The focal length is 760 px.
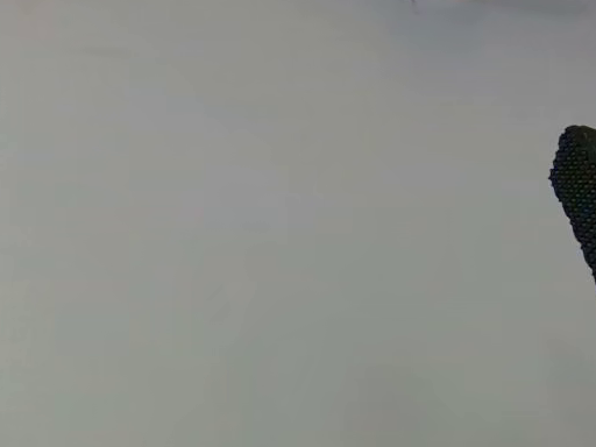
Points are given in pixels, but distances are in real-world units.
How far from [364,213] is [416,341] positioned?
0.234 feet

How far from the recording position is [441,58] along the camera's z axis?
17.41 inches

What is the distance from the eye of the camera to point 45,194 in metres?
0.321

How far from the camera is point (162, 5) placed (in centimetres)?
47.0

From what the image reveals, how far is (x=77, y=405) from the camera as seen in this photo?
244mm

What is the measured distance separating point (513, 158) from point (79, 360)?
22.5cm

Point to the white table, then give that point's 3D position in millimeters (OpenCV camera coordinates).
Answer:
(204, 226), at (-40, 1, 316)

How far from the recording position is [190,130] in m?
0.367

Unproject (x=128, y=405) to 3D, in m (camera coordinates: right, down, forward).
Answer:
(-0.056, 0.060, 0.246)

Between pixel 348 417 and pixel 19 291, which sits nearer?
pixel 348 417

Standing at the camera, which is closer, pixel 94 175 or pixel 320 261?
pixel 320 261

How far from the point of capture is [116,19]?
452 millimetres

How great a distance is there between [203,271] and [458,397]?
0.103 m

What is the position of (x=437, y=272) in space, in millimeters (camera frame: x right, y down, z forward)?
(53, 19, 307)

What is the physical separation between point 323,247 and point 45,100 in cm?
17.0

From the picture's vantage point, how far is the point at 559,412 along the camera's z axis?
263mm

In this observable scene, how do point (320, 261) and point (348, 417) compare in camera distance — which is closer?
point (348, 417)

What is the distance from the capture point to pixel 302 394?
0.846ft
